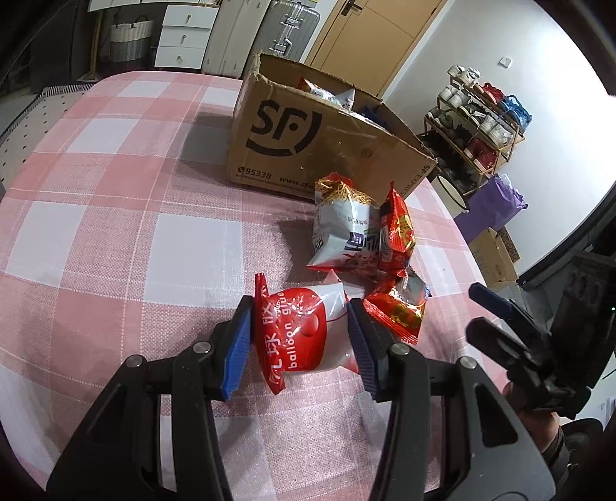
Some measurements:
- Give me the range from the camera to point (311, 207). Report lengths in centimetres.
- 28.3 centimeters
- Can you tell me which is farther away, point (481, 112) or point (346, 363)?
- point (481, 112)
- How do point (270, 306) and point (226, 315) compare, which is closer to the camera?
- point (270, 306)
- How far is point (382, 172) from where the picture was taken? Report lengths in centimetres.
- 25.7 centimeters
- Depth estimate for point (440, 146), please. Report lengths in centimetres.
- 196.2 centimeters
